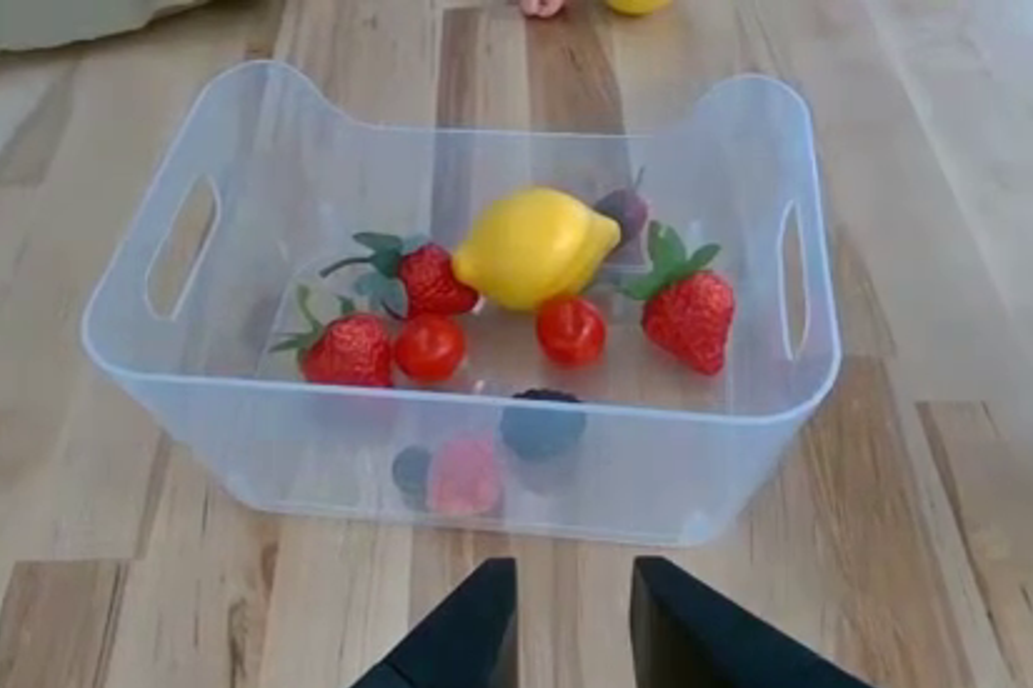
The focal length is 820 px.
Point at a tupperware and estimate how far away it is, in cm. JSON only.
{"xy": [471, 351], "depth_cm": 30.8}
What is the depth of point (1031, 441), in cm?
28.1
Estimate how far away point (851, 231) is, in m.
0.339
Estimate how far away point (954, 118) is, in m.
0.376
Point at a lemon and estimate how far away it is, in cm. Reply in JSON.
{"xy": [534, 246], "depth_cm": 27.6}
